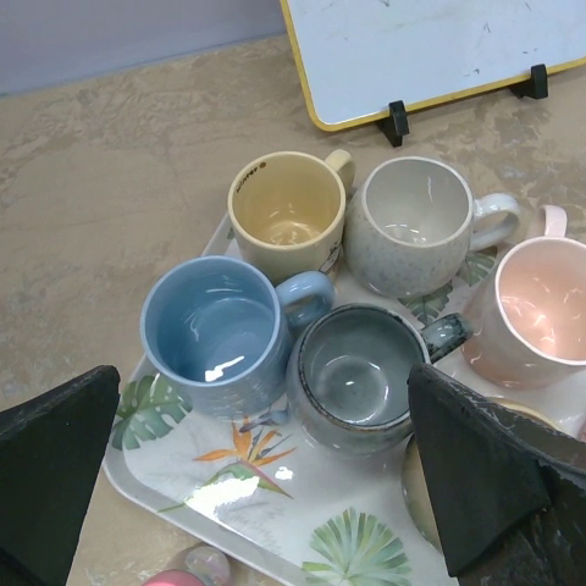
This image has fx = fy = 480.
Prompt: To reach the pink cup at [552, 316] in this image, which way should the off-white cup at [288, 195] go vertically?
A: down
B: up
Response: A: down

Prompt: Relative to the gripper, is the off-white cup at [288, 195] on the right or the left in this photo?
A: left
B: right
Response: B: right

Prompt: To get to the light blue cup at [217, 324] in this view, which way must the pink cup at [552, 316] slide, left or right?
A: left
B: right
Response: A: left

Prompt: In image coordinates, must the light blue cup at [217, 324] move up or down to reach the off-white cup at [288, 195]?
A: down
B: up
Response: B: up

